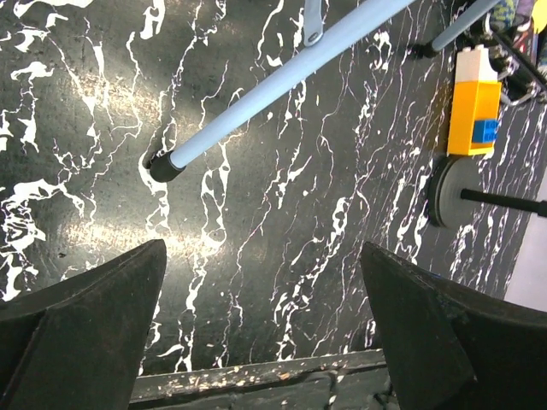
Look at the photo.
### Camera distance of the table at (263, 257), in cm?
I'd say 34.4 centimetres.

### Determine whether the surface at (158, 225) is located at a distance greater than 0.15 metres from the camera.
Yes.

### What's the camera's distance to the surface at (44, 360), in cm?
The camera is 6.8 centimetres from the surface at (44, 360).

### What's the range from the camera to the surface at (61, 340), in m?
It's 0.073 metres away.

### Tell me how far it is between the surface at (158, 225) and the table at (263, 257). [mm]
It's about 115 millimetres.

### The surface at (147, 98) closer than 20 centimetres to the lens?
No.

